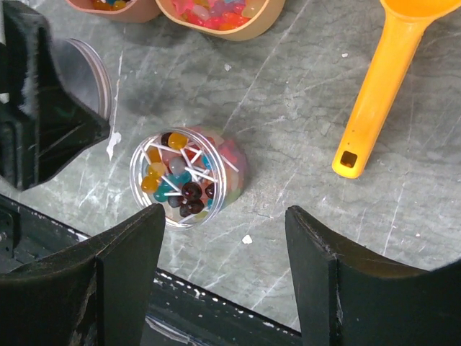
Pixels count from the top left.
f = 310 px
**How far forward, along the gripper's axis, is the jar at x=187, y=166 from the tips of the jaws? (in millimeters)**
Something like 81 mm.

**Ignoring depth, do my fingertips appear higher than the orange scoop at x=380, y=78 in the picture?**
No.

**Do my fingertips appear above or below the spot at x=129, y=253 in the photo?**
The fingertips appear above the spot at x=129, y=253 in the photo.

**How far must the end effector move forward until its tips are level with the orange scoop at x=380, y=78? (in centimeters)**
Looks like 9.7 cm.

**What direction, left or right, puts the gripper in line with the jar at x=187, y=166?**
Left, that's it.

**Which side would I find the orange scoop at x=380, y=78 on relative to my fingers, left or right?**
My answer: right.

